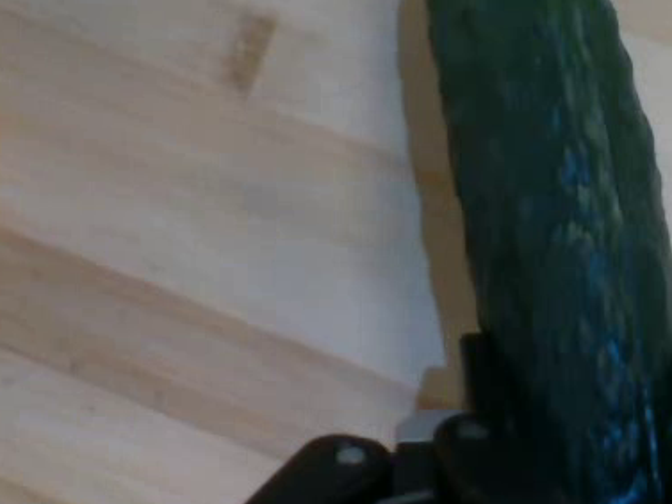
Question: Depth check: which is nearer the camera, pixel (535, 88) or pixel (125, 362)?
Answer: pixel (535, 88)

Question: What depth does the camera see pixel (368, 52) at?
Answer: about 0.25 meters

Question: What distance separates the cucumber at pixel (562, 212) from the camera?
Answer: about 0.16 meters

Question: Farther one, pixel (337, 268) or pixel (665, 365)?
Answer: pixel (337, 268)

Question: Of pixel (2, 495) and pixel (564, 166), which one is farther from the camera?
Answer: pixel (2, 495)

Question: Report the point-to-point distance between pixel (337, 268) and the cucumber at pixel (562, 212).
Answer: about 0.08 meters

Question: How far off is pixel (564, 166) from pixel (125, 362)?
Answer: about 0.11 meters

